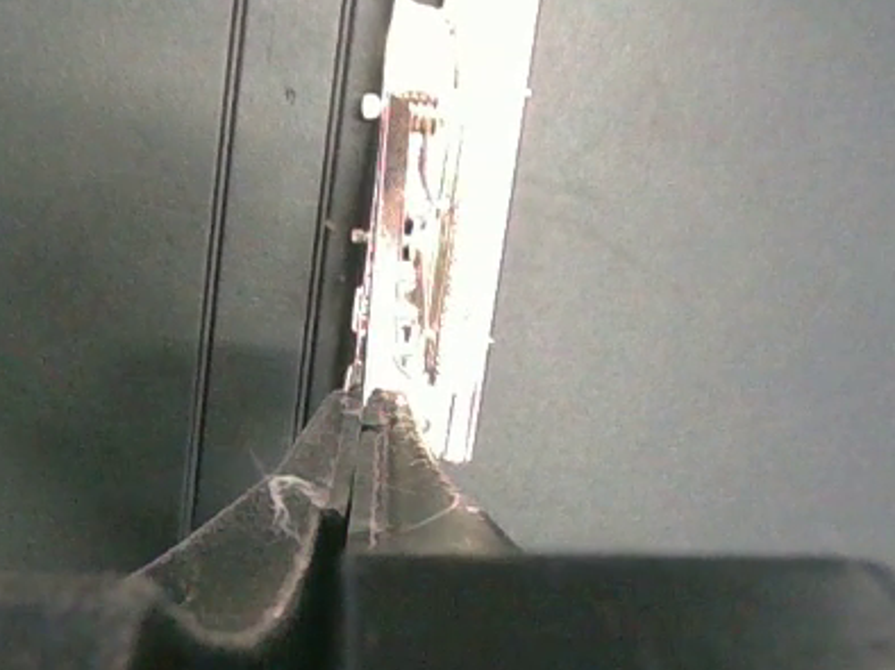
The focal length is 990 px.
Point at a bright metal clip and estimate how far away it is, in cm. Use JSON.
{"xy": [450, 176], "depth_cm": 18.8}
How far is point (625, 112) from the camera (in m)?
0.193
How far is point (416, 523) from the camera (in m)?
0.091
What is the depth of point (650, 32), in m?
0.191
